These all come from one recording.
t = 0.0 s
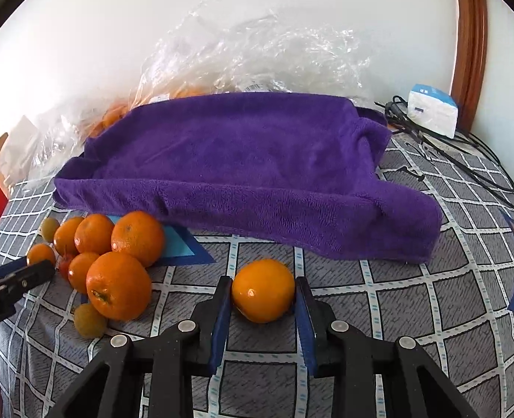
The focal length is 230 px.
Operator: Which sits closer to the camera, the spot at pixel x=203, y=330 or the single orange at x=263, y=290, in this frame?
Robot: spot at pixel x=203, y=330
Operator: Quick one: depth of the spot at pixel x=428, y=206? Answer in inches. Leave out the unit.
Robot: 4.4
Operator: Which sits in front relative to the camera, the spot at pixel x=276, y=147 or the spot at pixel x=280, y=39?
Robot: spot at pixel x=276, y=147
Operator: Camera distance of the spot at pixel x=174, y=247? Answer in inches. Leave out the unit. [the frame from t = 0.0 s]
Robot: 6.1
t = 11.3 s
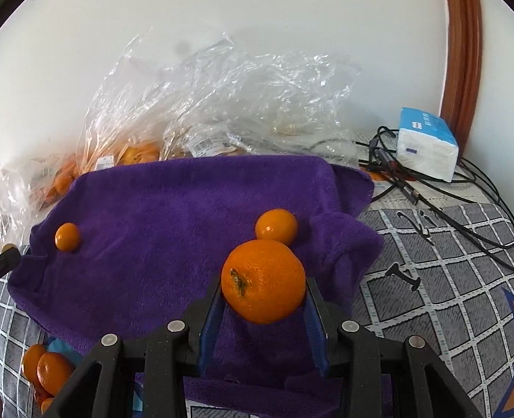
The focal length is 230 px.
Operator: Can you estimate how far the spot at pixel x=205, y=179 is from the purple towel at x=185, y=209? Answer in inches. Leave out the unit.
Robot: 1.5
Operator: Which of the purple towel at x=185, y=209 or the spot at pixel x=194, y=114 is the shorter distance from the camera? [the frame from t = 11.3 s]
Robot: purple towel at x=185, y=209
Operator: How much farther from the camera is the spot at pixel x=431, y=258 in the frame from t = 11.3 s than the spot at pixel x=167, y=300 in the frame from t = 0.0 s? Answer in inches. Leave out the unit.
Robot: 1.0
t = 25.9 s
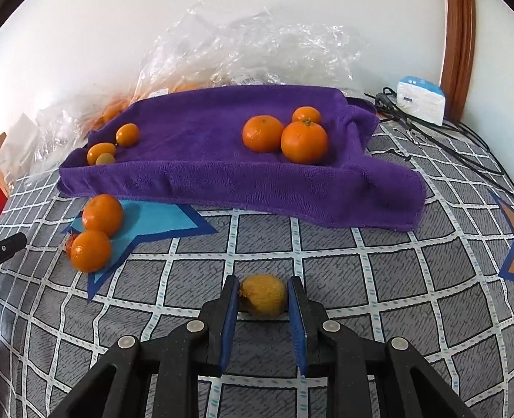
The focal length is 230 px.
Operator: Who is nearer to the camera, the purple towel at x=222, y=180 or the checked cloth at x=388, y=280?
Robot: checked cloth
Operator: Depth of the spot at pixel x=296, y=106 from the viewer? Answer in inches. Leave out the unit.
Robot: 11.1
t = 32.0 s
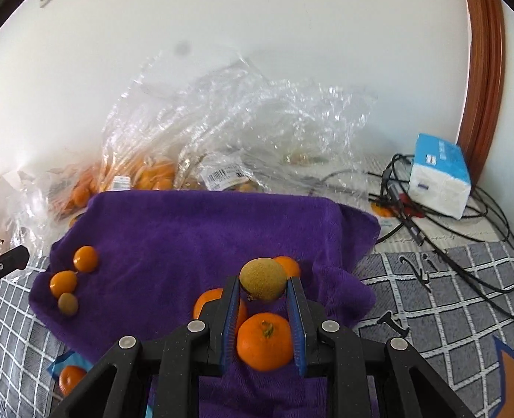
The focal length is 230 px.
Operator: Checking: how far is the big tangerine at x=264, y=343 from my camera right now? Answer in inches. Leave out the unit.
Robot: 4.9
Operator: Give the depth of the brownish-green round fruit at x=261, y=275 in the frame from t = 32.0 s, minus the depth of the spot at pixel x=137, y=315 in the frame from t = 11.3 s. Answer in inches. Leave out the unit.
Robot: -1.2
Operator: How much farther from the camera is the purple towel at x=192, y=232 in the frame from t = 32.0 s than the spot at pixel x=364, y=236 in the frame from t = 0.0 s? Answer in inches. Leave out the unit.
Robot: 5.0
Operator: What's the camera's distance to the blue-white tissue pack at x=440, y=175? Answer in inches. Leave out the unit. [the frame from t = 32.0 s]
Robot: 8.2
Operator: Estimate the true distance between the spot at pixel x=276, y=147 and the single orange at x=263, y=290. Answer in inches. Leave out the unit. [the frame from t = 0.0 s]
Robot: 6.4
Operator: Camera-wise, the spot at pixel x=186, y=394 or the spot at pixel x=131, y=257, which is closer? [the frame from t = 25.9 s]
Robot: spot at pixel x=186, y=394
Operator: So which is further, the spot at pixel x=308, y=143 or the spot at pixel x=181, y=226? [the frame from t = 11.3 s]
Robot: spot at pixel x=308, y=143
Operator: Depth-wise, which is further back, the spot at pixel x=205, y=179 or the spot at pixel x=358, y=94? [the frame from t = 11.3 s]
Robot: spot at pixel x=358, y=94
